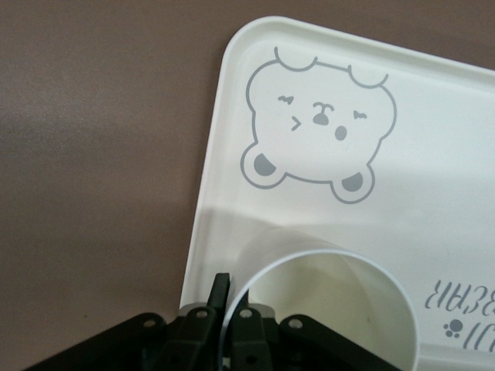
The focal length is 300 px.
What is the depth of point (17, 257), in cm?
19.2
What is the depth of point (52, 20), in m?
0.18
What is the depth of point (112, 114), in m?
0.19
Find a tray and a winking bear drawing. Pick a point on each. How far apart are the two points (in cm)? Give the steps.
Tray: at (353, 142), depth ≈ 20.3 cm
Winking bear drawing: at (322, 123), depth ≈ 19.9 cm
Difference across the image ≈ 2.5 cm
Depth difference = 20.3 − 19.9 = 0.4 cm
Distance = √(difference across the image² + depth difference²) = √(2.5² + 0.4²) = 2.5 cm
